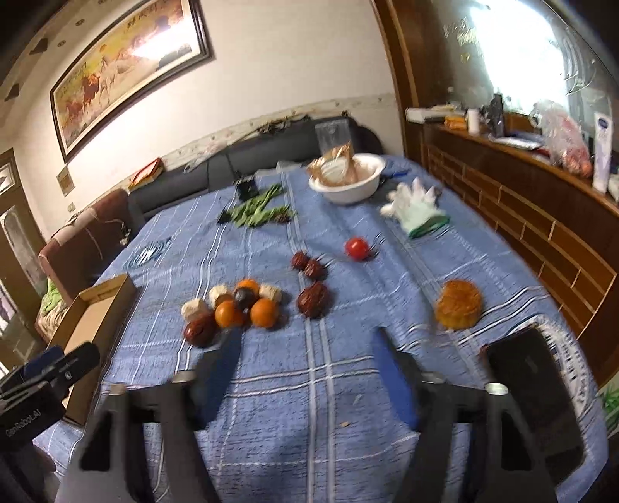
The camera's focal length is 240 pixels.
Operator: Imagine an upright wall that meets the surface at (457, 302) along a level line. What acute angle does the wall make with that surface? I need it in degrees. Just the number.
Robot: 77
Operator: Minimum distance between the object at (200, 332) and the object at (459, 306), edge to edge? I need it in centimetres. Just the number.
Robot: 23.2
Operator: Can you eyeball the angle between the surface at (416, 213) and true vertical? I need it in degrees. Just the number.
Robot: 66
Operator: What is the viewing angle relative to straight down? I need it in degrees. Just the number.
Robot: 57
